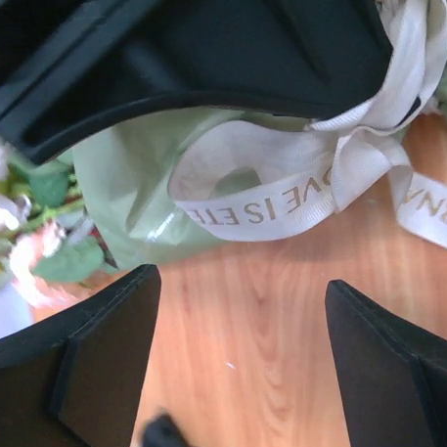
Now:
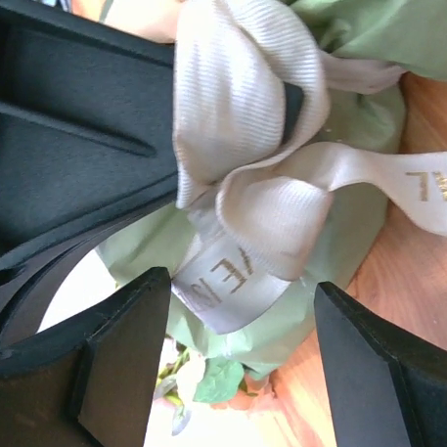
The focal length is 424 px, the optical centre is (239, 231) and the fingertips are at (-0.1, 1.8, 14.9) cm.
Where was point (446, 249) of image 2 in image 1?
[366, 231]
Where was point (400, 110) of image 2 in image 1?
[402, 136]
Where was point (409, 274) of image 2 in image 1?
[324, 238]
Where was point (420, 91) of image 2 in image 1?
[417, 131]
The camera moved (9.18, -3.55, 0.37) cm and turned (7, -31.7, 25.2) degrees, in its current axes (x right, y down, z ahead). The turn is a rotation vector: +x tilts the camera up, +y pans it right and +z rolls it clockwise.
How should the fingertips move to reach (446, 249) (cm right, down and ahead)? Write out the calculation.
Same point in image 1: (366, 231)
Lens distortion: small
Without the rotation = (366, 231) rotated by (-7, 31.7, -25.2) degrees = (698, 149)
Disparity in x = 698 - 446 = 252 px
Pixels from centre = 698 - 239 = 459 px
Depth = (focal length * move right - pixels from centre * move ahead) / disparity = (424 * 9.18 - 459 * 0.37) / 252 = (3892.32 - 169.83) / 252 = 3722.49 / 252 = 14.8 cm
Right of the camera = (x - centre x) * depth / focal length = (446 - 239) * 14.8 / 424 = 7.2 cm
Down from the camera = (y - centre y) * depth / focal length = (249 - 231) * 14.8 / 424 = 0.6 cm
Offset = (right, down, depth) - fingertips = (7.2, 0.6, 14.8) - (-0.1, 1.8, 14.9) = (7.3, -1.2, -0.1) cm
Between the fingers? no
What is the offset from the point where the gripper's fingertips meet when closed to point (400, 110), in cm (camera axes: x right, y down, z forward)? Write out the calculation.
Same point in image 1: (402, 136)
Lens distortion: small
Without the rotation = (402, 136) rotated by (-7, 31.7, -25.2) degrees = (681, 9)
Disparity in x = 681 - 400 = 281 px
Pixels from centre = 681 - 239 = 442 px
Depth = (focal length * move right - pixels from centre * move ahead) / disparity = (424 * 9.18 - 442 * 0.37) / 281 = (3892.32 - 163.54) / 281 = 3728.78 / 281 = 13.3 cm
Right of the camera = (x - centre x) * depth / focal length = (400 - 239) * 13.3 / 424 = 5.1 cm
Down from the camera = (y - centre y) * depth / focal length = (110 - 231) * 13.3 / 424 = -3.8 cm
Offset = (right, down, depth) - fingertips = (5.1, -3.8, 13.3) - (-0.1, 1.8, 14.9) = (5.2, -5.6, -1.6) cm
Between the fingers? no
